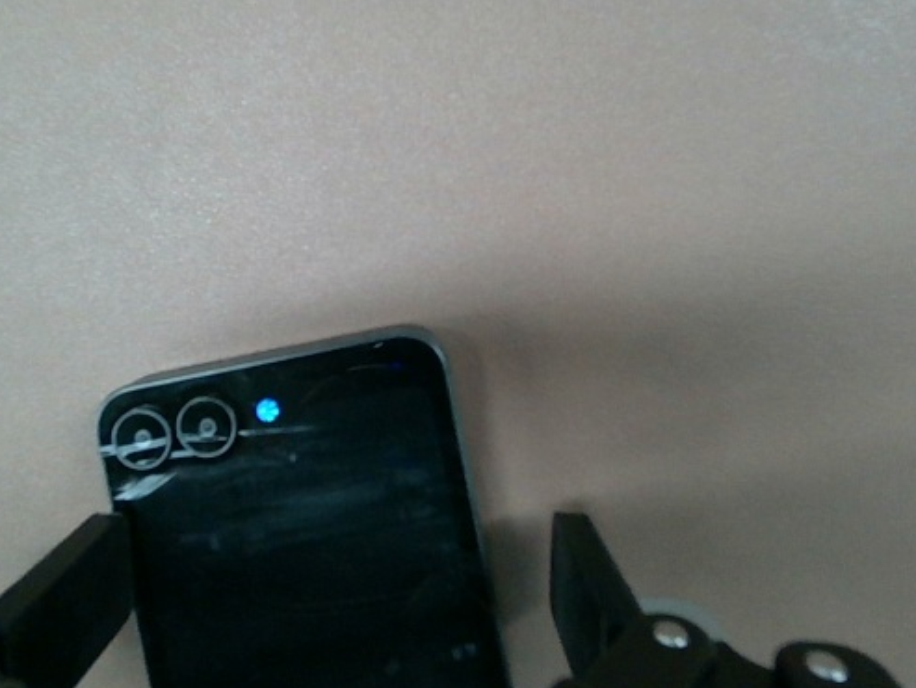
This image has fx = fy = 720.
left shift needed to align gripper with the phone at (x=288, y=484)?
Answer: Yes.
